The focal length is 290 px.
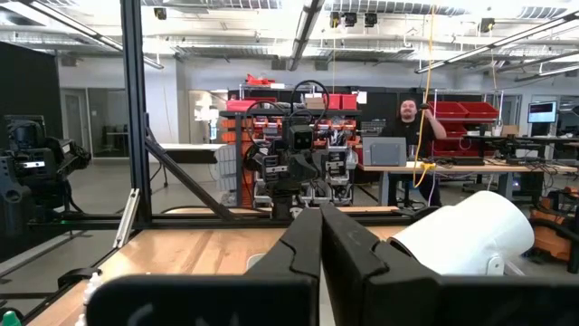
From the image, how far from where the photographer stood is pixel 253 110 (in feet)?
7.788

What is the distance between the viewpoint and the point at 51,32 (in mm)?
4295

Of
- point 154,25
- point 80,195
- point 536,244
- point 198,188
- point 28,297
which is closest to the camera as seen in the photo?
point 198,188

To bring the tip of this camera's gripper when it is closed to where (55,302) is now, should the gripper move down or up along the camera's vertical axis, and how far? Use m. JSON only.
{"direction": "down", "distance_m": 0.192}

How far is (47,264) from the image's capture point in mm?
2252

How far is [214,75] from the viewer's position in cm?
489.8

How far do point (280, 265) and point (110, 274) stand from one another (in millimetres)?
593

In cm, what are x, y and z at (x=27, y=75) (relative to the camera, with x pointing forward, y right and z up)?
(244.8, -221.5, 74.8)

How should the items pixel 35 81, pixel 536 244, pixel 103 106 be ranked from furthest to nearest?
pixel 103 106
pixel 35 81
pixel 536 244

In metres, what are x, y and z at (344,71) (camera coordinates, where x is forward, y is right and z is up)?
(4.896, 0.885, 1.544)

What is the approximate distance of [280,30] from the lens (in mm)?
4482

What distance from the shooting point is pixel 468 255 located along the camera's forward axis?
0.339 metres

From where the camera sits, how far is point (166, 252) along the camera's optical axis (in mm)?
624

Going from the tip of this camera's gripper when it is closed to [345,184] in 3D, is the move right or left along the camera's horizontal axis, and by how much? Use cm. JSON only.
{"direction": "right", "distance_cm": 42.3}

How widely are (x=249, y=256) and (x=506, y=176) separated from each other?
9.892ft

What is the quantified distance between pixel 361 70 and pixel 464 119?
1.790m

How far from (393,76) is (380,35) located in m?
0.827

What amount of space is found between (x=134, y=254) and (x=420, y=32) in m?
4.873

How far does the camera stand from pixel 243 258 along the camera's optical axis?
0.597 m

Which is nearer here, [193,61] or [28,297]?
[28,297]

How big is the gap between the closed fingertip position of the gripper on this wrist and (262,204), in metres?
2.315

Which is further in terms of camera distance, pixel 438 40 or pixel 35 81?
pixel 438 40

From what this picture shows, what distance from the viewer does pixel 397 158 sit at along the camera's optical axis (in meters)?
2.334

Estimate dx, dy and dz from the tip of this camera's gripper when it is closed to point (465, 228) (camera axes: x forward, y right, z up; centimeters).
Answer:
(24.5, 20.1, -5.9)

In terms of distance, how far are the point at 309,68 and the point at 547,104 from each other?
326.5 cm

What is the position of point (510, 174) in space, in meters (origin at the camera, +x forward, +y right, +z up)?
(2.711, 2.043, -0.089)

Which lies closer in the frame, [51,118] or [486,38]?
[51,118]
